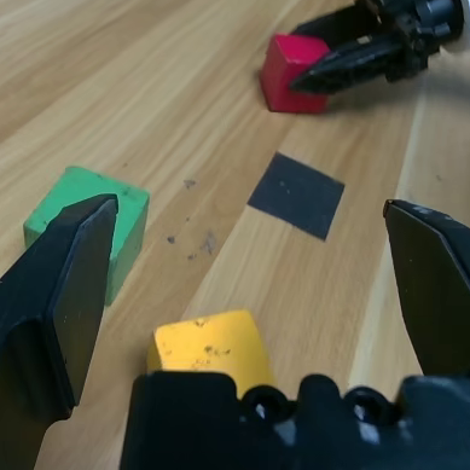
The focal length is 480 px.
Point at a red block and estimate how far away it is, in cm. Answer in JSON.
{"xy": [294, 53], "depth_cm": 32.3}
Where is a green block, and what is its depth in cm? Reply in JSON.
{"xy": [79, 184], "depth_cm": 20.6}
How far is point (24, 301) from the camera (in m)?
0.077
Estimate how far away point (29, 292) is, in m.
0.078
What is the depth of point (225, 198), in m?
0.274
